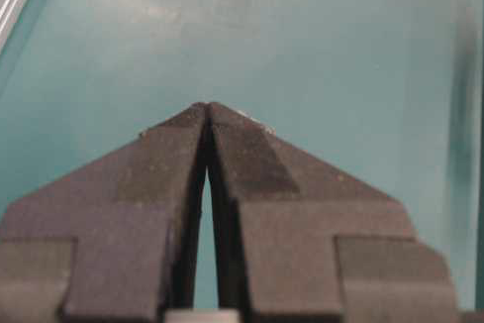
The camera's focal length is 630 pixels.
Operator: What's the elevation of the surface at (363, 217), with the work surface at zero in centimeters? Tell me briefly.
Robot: Its height is 17.8 cm.
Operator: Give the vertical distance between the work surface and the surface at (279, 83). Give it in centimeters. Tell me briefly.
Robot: It's 0.0 cm up.
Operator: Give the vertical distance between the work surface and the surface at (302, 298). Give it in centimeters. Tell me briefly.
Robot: Its height is 18.2 cm.
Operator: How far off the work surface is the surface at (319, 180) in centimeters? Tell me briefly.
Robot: It's 16.9 cm up.
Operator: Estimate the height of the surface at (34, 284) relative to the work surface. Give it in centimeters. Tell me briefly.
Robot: Its height is 18.1 cm.
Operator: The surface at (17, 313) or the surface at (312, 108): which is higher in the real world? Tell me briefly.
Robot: It's the surface at (17, 313).
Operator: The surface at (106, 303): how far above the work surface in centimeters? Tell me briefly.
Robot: It's 18.2 cm up.
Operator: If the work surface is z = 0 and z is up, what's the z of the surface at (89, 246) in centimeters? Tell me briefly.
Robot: It's 17.8 cm up.
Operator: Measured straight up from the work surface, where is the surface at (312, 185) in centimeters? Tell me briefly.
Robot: Its height is 17.1 cm.
